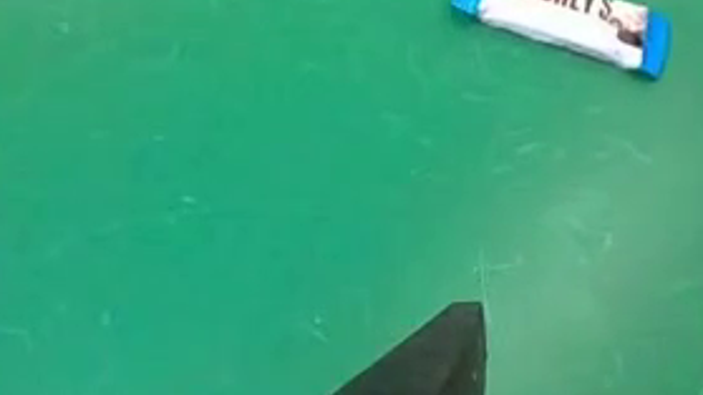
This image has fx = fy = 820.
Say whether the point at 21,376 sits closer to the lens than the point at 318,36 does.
Yep.

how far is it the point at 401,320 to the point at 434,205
4.6cm.

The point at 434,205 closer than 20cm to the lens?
Nope.

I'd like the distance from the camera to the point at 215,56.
32.9cm.

